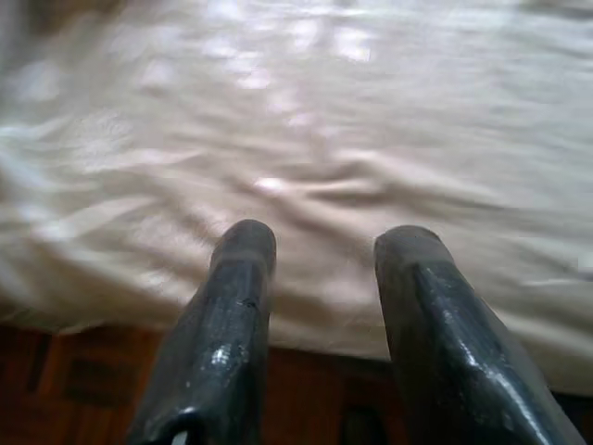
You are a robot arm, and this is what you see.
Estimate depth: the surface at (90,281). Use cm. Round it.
29cm
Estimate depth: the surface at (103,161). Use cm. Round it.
29cm
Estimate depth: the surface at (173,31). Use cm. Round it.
32cm
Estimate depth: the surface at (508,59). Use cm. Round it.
30cm
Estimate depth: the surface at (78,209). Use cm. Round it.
29cm
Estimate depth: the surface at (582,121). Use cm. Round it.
28cm
